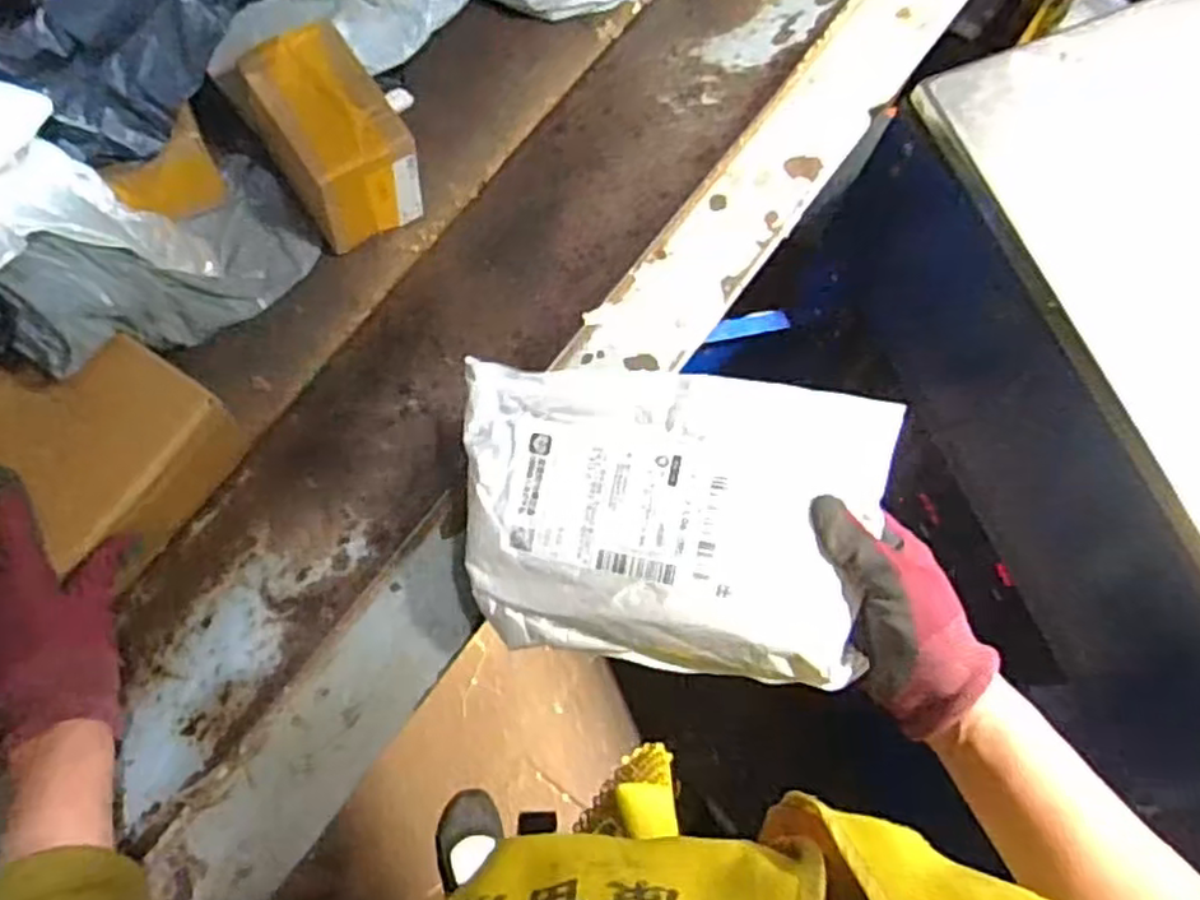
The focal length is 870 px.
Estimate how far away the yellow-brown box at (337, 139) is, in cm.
67.0
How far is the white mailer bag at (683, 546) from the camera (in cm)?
47.2
